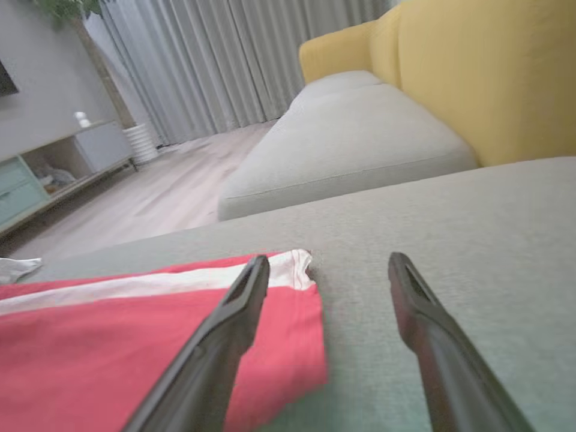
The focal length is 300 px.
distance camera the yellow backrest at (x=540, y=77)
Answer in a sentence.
The yellow backrest at (x=540, y=77) lies at roughly 15.8 in from the camera.

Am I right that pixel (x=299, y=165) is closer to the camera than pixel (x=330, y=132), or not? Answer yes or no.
yes

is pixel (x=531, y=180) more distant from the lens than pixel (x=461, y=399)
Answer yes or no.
yes

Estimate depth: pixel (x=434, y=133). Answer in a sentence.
The picture puts pixel (x=434, y=133) at a depth of 24.1 in.

